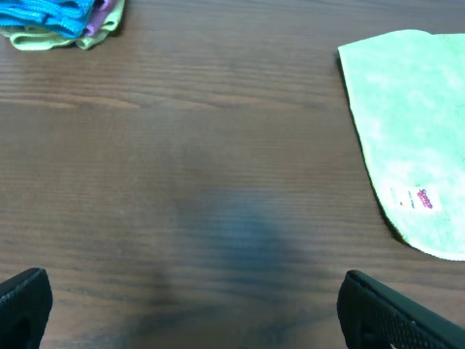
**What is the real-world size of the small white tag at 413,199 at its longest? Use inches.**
1.5

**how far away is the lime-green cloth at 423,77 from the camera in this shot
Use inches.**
13.4

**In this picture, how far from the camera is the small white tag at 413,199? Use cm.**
24.5

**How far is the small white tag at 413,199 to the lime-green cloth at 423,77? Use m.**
0.177

